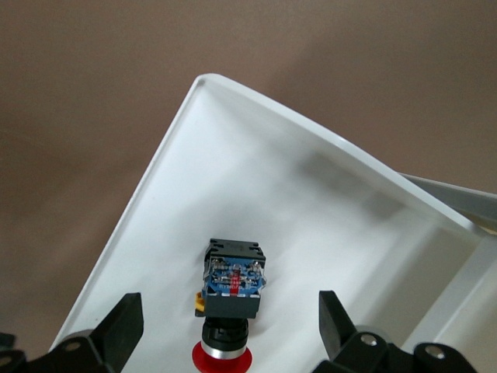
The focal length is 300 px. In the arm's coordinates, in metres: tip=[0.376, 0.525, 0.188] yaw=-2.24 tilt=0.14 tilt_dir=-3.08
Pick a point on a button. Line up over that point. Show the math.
Button: at (230, 303)
Going straight down, the gripper lands at: (229, 287)
Error right in the picture ≈ 0.000 m
Error up in the picture ≈ -0.009 m
Picture right, in the arm's axes = (cos(yaw), sin(yaw)) = (cos(-2.24), sin(-2.24)) = (-0.620, -0.784)
Picture up, in the arm's axes = (-sin(yaw), cos(yaw)) = (0.784, -0.620)
Move = error right · picture right + error up · picture up = 0.000 · (-0.620, -0.784) + (-0.009) · (0.784, -0.620) = (-0.007, 0.006) m
Goal = tip + move = (0.376, 0.525) + (-0.007, 0.006) = (0.369, 0.531) m
Distance to move = √((-0.007)² + 0.006²) = 0.009 m
Already lined up (within 0.02 m)? 0.009 < 0.02, so yes
